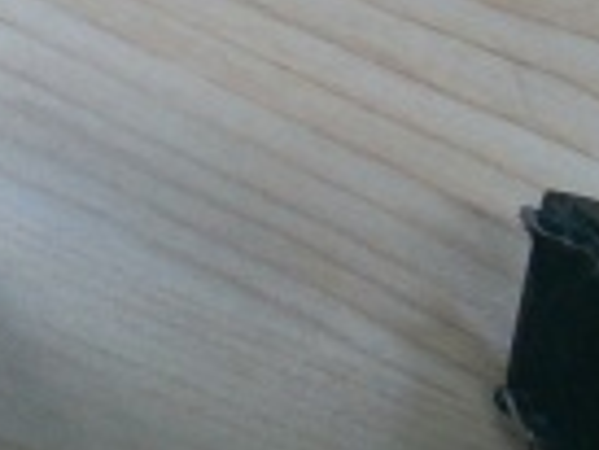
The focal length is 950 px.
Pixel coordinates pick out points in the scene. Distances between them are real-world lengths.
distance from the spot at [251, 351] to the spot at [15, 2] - 58mm
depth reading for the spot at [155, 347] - 107mm
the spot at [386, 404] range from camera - 110mm
